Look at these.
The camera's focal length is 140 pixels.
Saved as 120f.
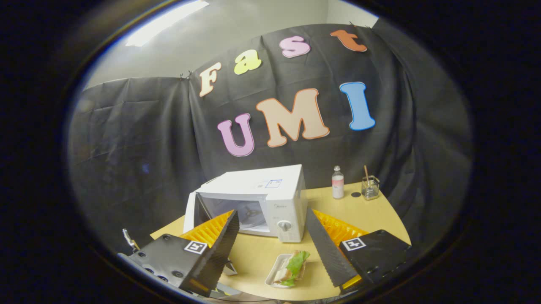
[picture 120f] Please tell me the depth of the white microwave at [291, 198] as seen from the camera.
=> around 13.0 inches
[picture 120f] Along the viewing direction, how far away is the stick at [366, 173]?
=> around 22.1 inches
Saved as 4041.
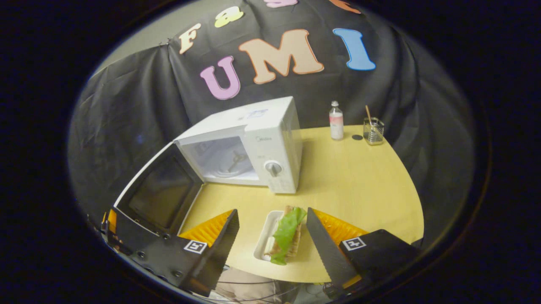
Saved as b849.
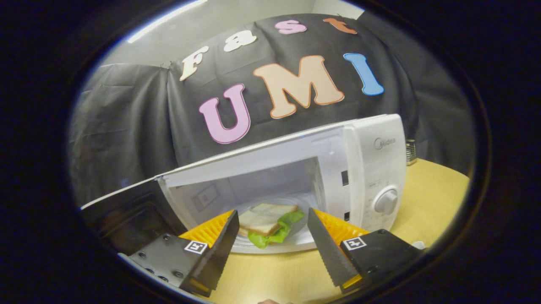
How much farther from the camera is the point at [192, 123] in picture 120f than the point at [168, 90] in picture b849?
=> 14.1 inches
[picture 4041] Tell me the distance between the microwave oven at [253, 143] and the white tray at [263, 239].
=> around 9.6 inches
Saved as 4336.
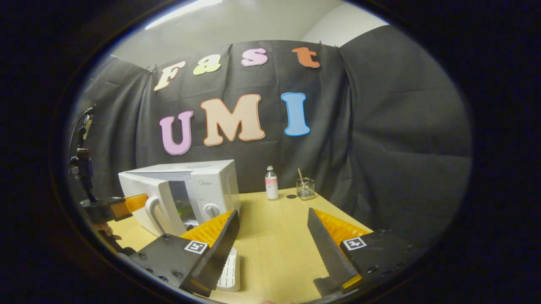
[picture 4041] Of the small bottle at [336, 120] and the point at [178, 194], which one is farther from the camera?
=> the small bottle at [336, 120]
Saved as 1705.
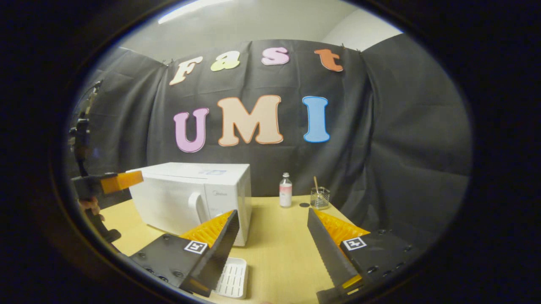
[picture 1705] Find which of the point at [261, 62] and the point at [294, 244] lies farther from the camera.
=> the point at [261, 62]
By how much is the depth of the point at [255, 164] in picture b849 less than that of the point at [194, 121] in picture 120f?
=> 33.3 inches
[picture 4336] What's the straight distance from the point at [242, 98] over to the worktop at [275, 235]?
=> around 30.6 inches
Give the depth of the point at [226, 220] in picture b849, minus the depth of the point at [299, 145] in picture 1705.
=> -23.7 inches
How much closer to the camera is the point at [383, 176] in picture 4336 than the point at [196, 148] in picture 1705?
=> 6.9 inches
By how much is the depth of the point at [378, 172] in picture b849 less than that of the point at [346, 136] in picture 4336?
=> 25.8 inches
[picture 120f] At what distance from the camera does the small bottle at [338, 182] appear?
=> around 23.5 inches
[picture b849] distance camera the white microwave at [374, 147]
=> around 4.6 inches
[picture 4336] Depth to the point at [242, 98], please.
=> around 28.3 inches
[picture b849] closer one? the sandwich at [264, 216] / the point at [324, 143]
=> the point at [324, 143]
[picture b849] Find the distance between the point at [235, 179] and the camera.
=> around 18.0 inches
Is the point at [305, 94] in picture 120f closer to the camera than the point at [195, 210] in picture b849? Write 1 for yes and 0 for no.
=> 0
